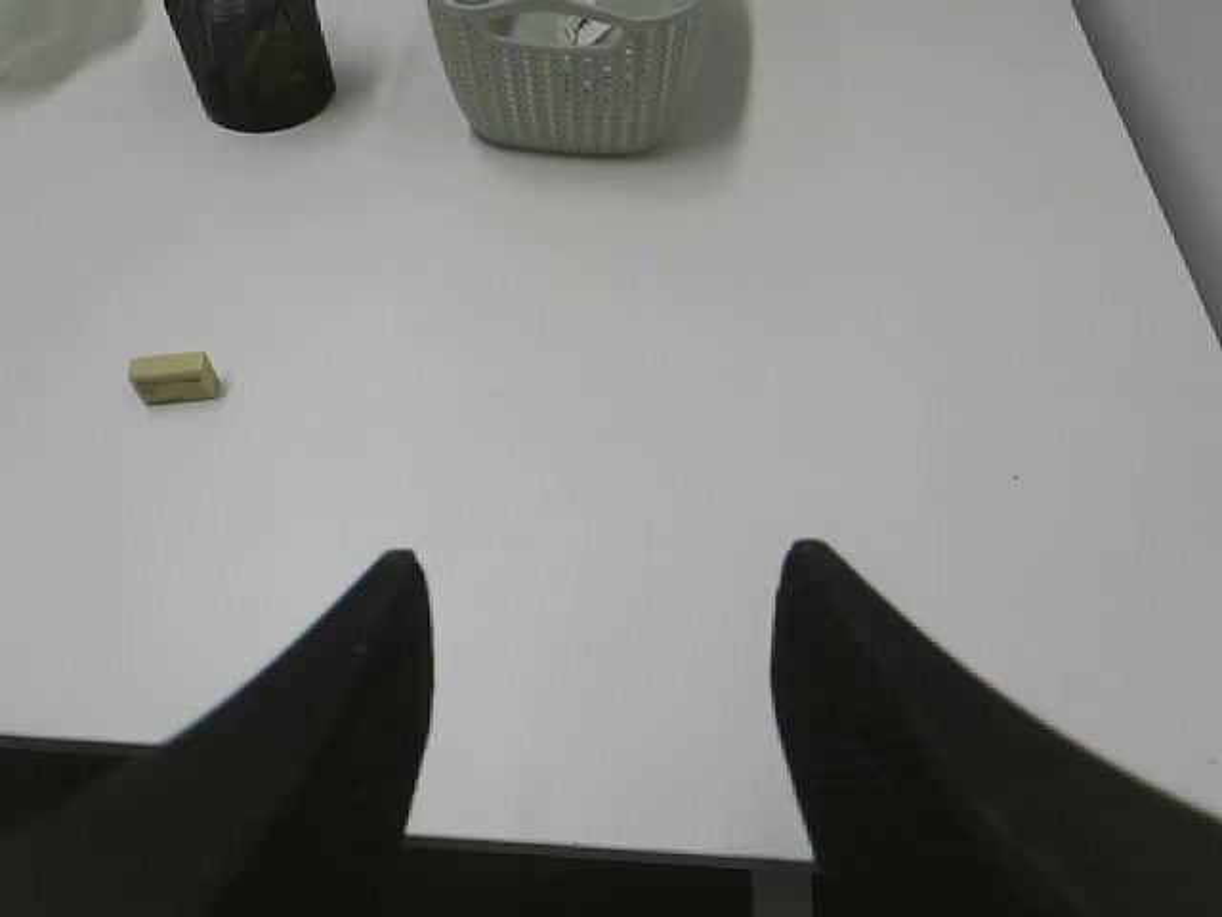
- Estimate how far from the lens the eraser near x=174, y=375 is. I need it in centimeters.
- The depth is 40.8 cm.
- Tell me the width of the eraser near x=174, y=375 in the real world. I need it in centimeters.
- Something like 2.3 cm.
